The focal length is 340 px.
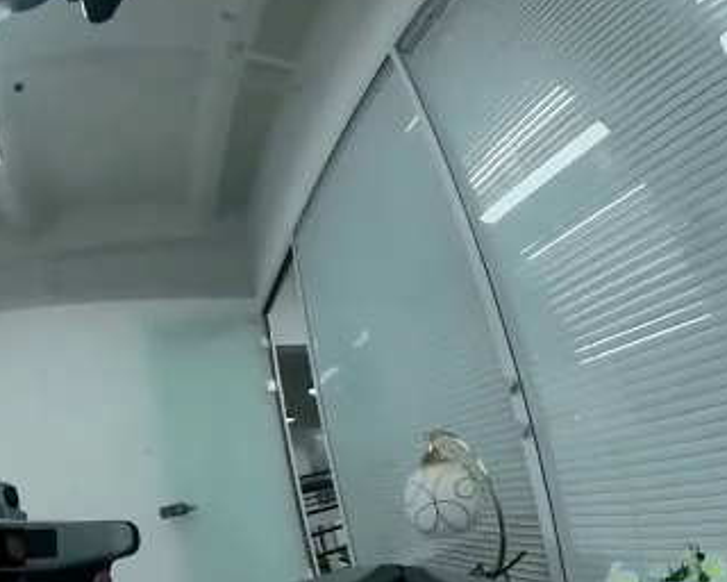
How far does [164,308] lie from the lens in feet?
8.048

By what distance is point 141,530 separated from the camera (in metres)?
1.625

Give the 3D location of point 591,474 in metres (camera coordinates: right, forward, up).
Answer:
(0.413, 0.473, -0.304)

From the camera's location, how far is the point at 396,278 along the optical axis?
3.567ft

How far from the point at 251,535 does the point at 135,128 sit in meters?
2.930

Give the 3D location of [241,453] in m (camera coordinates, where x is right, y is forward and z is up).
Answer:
(-0.871, 2.136, -1.072)

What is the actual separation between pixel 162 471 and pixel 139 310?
116.9 centimetres

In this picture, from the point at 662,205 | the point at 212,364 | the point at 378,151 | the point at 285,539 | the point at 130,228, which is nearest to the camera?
the point at 662,205

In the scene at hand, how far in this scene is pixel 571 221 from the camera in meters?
0.587

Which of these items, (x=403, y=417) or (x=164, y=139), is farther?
(x=164, y=139)

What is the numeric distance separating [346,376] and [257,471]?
4.395ft

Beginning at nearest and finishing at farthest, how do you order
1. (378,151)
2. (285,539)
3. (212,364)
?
(378,151) < (285,539) < (212,364)

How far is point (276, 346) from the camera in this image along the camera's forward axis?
262.4 centimetres

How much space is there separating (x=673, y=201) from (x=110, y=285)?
3.047 metres

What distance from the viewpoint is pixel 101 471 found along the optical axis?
1.721 metres

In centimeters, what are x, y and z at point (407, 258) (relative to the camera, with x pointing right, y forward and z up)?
(12.9, 104.2, 10.0)

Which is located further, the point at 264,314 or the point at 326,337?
the point at 264,314

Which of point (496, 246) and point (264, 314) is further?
point (264, 314)

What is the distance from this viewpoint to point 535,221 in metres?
0.660

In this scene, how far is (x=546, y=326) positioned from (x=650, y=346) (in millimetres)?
203

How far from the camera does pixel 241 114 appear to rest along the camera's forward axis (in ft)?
8.000

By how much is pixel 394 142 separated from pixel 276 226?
1.294 metres

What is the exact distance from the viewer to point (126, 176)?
2.556 metres
